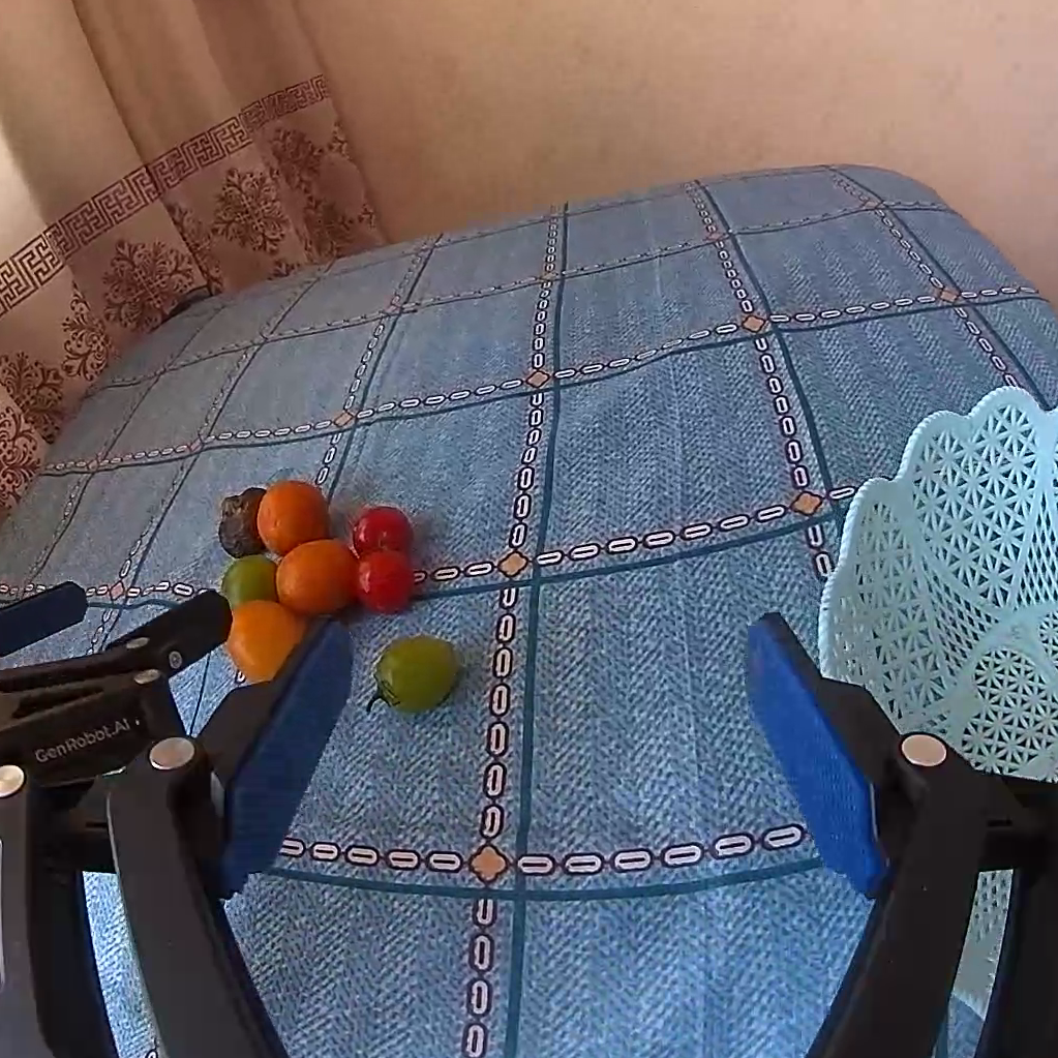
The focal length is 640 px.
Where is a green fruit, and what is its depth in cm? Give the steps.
Position in the image: (420, 666)
Edge pixels: (376, 665), (456, 680)
Size in pixels = √((456 - 376)² + (680 - 665)²) = 81 px
Real size ≈ 3.0 cm
Distance = focal length × real size / size in pixels = 640 × 3.0 / 81 = 23.7 cm
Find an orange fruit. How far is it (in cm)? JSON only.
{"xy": [316, 573], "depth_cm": 26.1}
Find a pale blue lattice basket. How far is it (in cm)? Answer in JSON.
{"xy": [1000, 586], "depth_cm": 18.1}
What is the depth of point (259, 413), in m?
0.418
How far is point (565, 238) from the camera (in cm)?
50.9
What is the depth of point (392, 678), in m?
0.220
